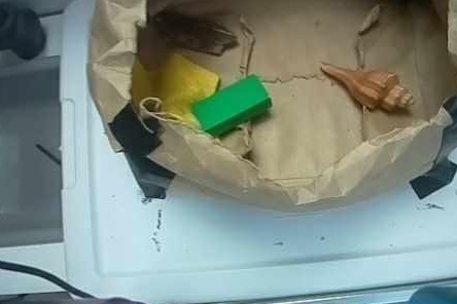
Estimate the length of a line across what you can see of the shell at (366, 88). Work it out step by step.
Real size: about 3.0 cm
Opposite edges: (364, 107), (369, 70)
Apparent size = sqrt((369 - 364)^2 + (107 - 70)^2) = 37 px
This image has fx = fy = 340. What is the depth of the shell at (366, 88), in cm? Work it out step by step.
Distance from the camera = focal length * real size / apparent size = 340 * 3.0 / 37 = 27.6 cm
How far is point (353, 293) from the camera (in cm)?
28.7
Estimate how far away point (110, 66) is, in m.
0.188
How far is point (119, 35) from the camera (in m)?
0.192
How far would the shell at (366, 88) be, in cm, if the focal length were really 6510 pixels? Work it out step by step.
Distance from the camera = focal length * real size / apparent size = 6510 * 3.0 / 37 = 527.8 cm
